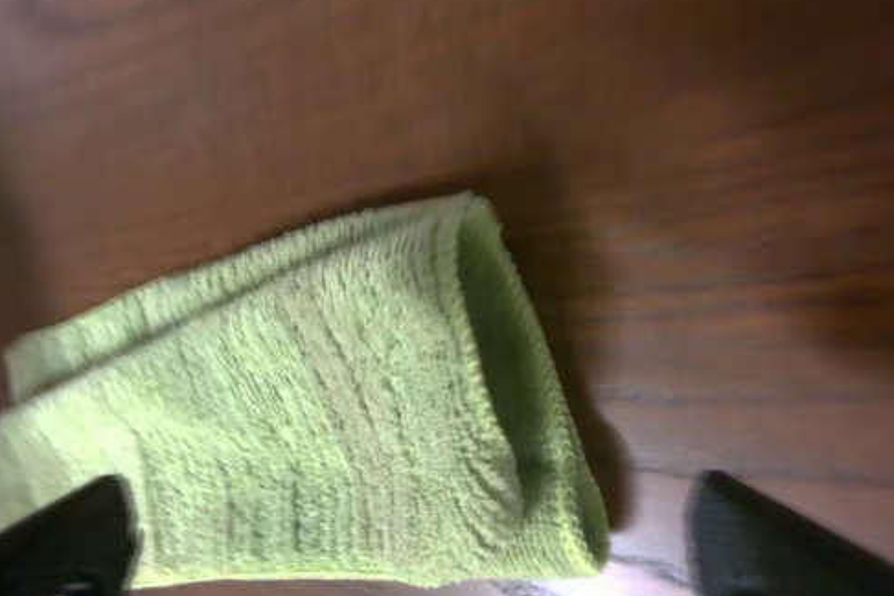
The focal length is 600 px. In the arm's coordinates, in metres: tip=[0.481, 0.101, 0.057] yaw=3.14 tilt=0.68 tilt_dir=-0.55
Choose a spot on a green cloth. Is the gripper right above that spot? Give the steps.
Green cloth: at (308, 389)
Spot straight below the gripper: (536, 431)
Offset right in the image ≈ -0.067 m
Offset up in the image ≈ 0.002 m
Image right, in the arm's axes = (cos(yaw), sin(yaw)) = (cos(3.14), sin(3.14)) = (-1.000, 0.002)
Image up, in the arm's axes = (-sin(yaw), cos(yaw)) = (-0.002, -1.000)
Move = offset right × image right + offset up × image up = -0.067 × (-1.000, 0.002) + 0.002 × (-0.002, -1.000) = (0.067, -0.002) m
Goal = tip + move = (0.481, 0.101) + (0.067, -0.002) = (0.548, 0.099) m
Length of the move = √(0.067² + (-0.002)²) = 0.067 m
Lined up (within 0.02 m)? 0.067 ≥ 0.02, so no
